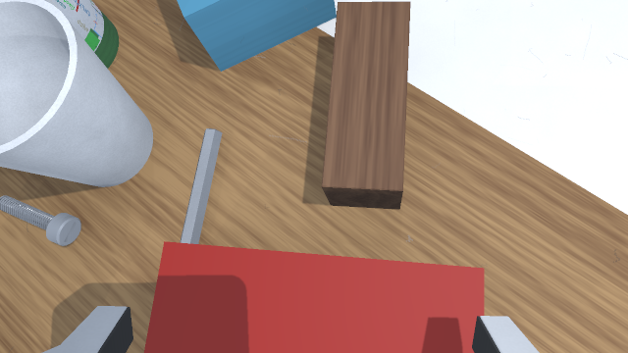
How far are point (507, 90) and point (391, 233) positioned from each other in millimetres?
91

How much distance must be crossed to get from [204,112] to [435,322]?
156 millimetres

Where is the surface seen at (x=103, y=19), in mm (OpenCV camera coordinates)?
(-115, -86, 253)

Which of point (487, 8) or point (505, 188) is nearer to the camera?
point (505, 188)

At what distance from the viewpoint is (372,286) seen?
0.548 ft

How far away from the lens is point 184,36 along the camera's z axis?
10.23 inches

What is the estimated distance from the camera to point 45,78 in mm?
220

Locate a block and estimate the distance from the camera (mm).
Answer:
(309,303), 169 mm

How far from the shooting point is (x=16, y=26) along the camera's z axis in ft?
0.63

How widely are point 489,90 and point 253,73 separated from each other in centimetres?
12.1

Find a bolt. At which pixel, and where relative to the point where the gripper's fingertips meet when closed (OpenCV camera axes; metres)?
(54, 226), offset (-0.122, -0.019, 0.091)

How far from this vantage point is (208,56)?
25.4 cm

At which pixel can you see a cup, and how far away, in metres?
[83, 112], 0.178 metres

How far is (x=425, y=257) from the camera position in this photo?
20.9cm

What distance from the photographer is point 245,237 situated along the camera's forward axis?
0.732 ft

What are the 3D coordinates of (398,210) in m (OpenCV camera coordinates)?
(0.040, 0.016, 0.216)

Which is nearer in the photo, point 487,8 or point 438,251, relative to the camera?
point 438,251

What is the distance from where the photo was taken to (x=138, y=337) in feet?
0.71

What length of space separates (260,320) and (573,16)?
0.21 m

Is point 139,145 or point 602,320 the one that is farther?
point 139,145
